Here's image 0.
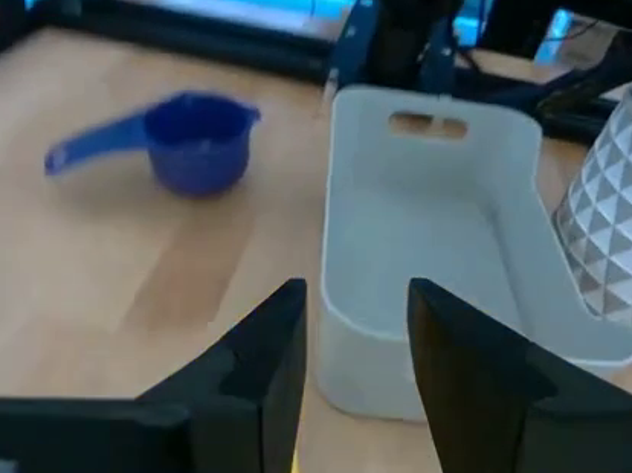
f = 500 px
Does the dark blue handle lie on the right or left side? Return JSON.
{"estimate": "left"}

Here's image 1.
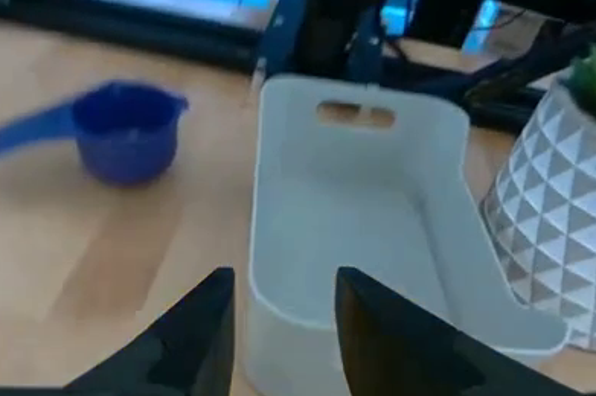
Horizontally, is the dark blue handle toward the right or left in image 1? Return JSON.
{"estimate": "left"}

